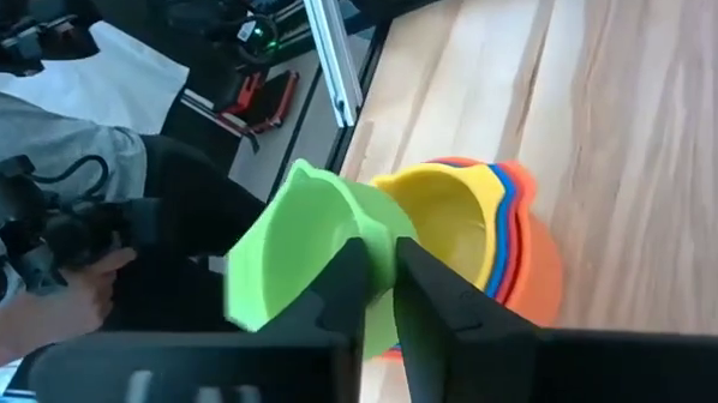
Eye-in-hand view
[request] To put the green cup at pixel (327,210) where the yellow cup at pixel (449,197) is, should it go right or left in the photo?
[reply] right
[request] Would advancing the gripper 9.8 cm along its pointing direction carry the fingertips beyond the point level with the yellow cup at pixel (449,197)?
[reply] yes
